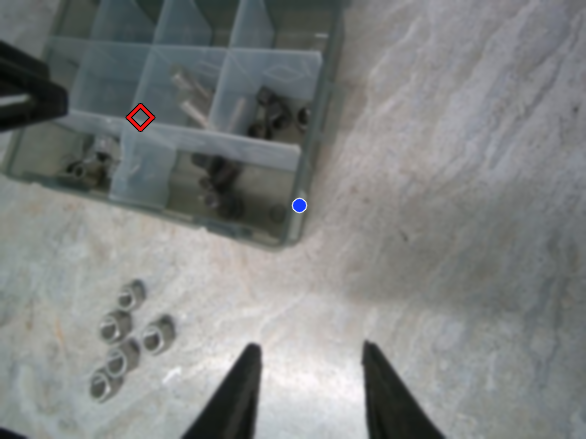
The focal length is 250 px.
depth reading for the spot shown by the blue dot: 18 centimeters.
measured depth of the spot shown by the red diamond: 21 centimeters.
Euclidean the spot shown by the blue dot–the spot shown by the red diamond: 15 centimeters.
